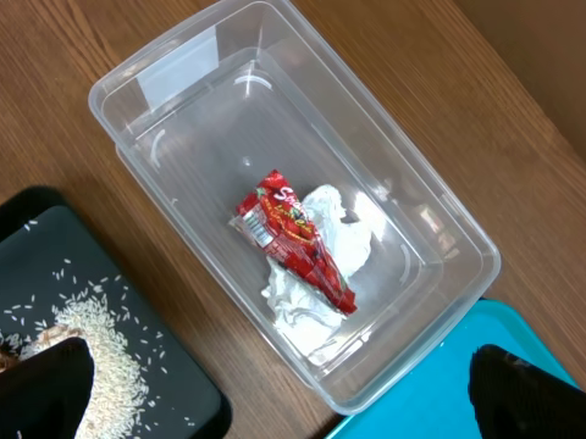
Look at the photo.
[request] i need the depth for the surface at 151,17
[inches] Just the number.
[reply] 16.6
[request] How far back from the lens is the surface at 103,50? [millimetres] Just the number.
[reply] 406
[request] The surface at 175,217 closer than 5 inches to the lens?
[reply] No.
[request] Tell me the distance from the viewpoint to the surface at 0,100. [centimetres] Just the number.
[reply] 38.0
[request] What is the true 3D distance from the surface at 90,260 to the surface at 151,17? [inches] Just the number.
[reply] 10.4
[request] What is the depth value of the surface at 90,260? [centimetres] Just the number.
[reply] 36.6
